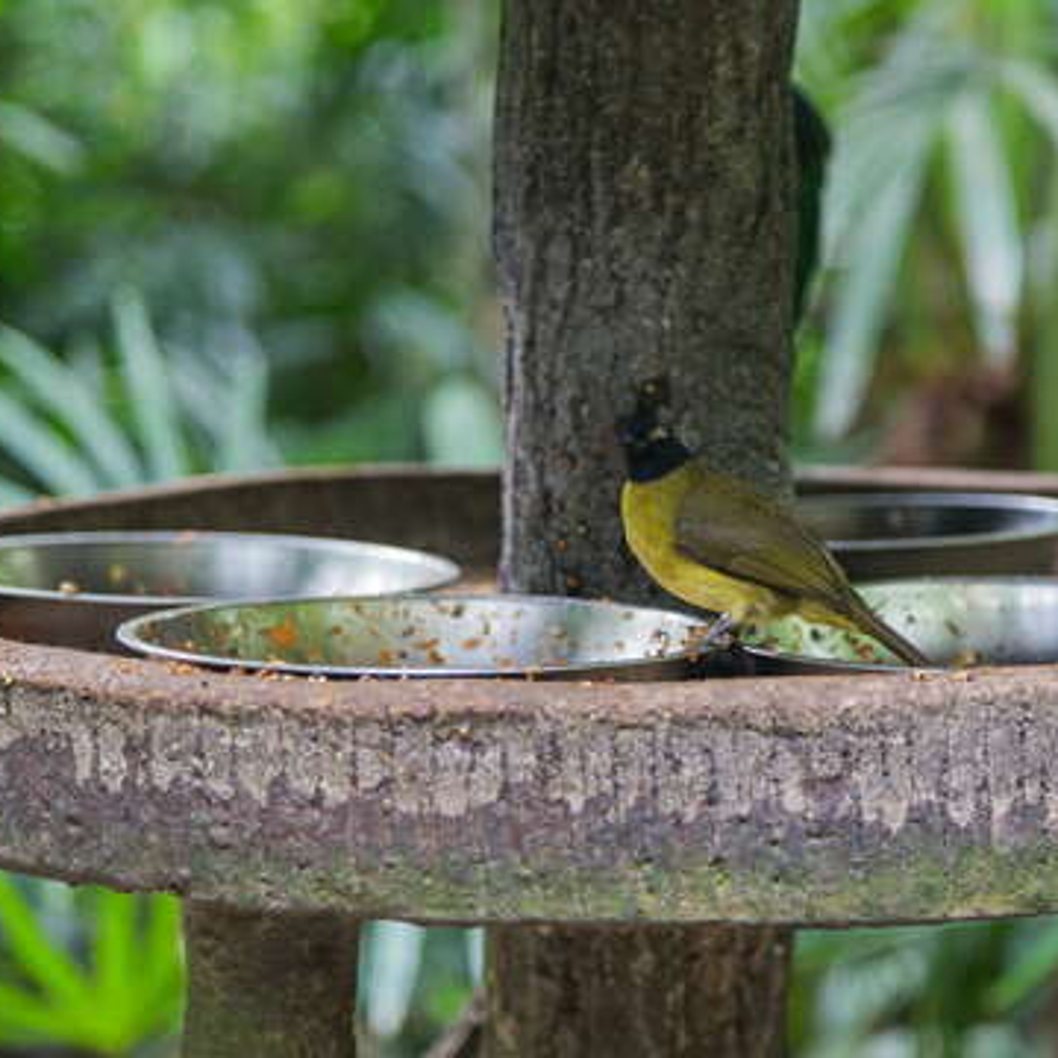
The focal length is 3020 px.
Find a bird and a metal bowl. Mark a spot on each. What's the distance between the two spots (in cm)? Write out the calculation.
Bird: at (730, 539), depth ≈ 137.2 cm
Metal bowl: at (427, 636), depth ≈ 136.3 cm
Offset in the image plane ≈ 14.4 cm
Depth offset = 137.2 - 136.3 = 0.9 cm
Distance = √(offset in the image plane² + depth offset²) = √(14.4² + 0.9²) = 14.4 cm
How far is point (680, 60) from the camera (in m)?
1.376
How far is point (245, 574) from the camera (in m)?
1.568
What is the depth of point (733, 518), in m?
1.378
